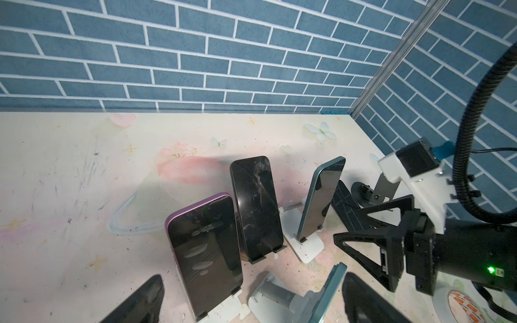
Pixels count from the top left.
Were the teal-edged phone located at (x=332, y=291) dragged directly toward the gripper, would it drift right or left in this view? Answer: left
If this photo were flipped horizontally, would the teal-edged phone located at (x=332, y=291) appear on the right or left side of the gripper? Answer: left
